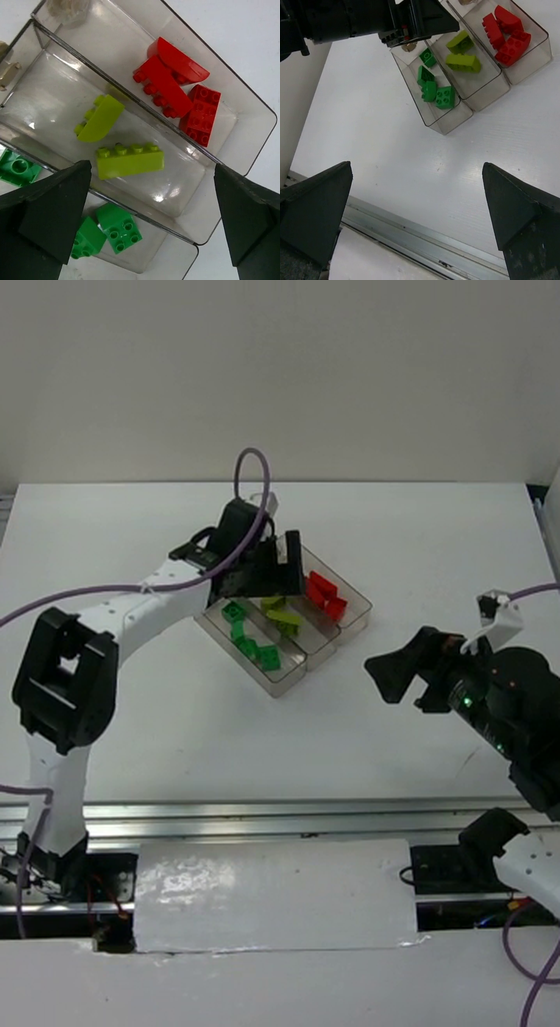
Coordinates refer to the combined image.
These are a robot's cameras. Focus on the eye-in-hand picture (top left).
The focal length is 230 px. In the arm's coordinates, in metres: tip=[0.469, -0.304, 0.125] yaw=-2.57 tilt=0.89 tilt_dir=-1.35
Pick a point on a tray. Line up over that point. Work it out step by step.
Tray: pixel (237, 145)
Going straight down, the gripper lands at: (126, 156)
Error right in the image ≈ 0.134 m
Error up in the image ≈ 0.005 m
Image right, in the arm's axes = (cos(yaw), sin(yaw)) = (cos(-2.57), sin(-2.57)) = (-0.841, -0.541)
Image up, in the arm's axes = (-sin(yaw), cos(yaw)) = (0.541, -0.841)
Move = error right × image right + error up × image up = 0.134 × (-0.841, -0.541) + 0.005 × (0.541, -0.841) = (-0.110, -0.077) m
Goal = tip + move = (0.469, -0.304) + (-0.110, -0.077) = (0.359, -0.381) m
Length of the move = √((-0.110)² + (-0.077)²) = 0.134 m
Lined up to begin with (within 0.02 m)? 0.134 ≥ 0.02, so no
